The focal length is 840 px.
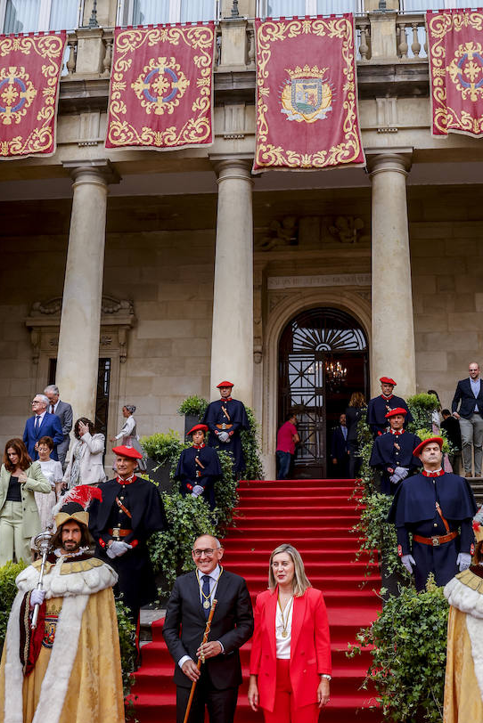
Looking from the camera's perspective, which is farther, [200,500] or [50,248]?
[50,248]

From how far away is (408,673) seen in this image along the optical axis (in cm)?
572

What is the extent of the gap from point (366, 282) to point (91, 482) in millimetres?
8957

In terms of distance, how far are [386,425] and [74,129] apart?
8.91m

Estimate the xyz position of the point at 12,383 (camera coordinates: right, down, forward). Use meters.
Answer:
(-5.10, 0.47, 19.31)

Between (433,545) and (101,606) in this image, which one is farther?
(433,545)

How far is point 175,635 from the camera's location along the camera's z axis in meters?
5.74

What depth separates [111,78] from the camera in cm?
1589

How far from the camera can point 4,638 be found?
6.24 metres

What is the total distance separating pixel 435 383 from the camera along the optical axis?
17828 mm

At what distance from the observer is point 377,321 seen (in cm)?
1452

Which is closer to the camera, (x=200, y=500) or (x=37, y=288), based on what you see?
(x=200, y=500)

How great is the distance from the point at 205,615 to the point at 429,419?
7.53 metres

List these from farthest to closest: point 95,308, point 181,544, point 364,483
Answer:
point 95,308, point 364,483, point 181,544

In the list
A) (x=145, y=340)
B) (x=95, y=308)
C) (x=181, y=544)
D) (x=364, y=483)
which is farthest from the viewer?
(x=145, y=340)

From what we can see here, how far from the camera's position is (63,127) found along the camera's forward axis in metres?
16.4

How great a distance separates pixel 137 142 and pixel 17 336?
20.3ft

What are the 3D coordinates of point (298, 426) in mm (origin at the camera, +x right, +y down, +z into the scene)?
(1250, 1428, 18553)

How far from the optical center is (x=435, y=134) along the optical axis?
1482cm

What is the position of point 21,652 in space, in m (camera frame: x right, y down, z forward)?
(-1.45, 1.92, 5.79)

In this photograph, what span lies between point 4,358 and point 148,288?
3617mm

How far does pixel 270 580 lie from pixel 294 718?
923 millimetres

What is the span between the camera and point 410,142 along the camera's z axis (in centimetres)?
1526
